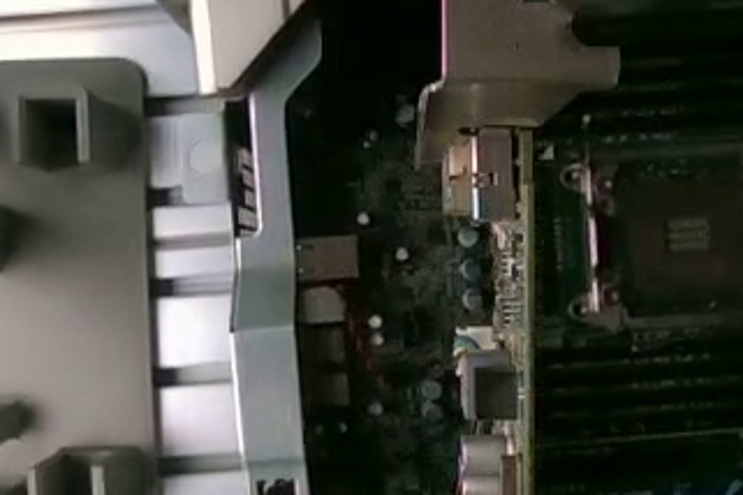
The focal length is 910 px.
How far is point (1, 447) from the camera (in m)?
0.397
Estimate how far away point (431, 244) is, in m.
0.384
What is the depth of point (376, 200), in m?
0.383
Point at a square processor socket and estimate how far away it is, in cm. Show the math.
Location: (681, 220)
Endpoints: (673, 148), (682, 323)
Size in pixels = √((682 − 673)² + (323 − 148)²) = 175 px
Actual size ≈ 7.4 cm
Depth = focal length × actual size / size in pixels = 910 × 7.4 / 175 = 38.5 cm
